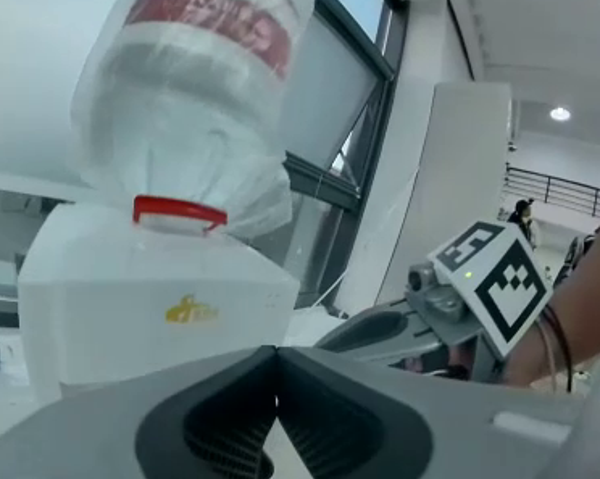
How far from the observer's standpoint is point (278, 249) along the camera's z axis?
1402mm

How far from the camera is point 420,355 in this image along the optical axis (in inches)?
6.00

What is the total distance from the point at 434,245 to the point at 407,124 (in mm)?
709

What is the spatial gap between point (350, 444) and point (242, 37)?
1.004ft

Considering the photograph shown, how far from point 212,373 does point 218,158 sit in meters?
0.221

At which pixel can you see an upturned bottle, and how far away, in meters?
[202,49], 0.183 meters

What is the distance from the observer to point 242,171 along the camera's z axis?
0.892ft

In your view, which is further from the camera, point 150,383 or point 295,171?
point 295,171

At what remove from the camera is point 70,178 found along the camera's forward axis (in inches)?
21.03

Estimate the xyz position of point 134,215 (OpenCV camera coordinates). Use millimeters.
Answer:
(-165, -23, 211)

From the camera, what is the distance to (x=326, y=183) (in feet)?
3.872

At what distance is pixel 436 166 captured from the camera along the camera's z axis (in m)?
1.186

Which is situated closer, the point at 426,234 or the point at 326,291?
the point at 426,234

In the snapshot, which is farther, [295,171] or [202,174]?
[295,171]

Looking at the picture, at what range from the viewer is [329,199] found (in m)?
1.249

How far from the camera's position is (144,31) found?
16.2 centimetres

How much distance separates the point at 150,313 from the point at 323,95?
129.3 cm

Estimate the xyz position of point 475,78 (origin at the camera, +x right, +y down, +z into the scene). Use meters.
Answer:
(1.792, -1.579, 1.908)

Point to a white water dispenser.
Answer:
[154, 307]
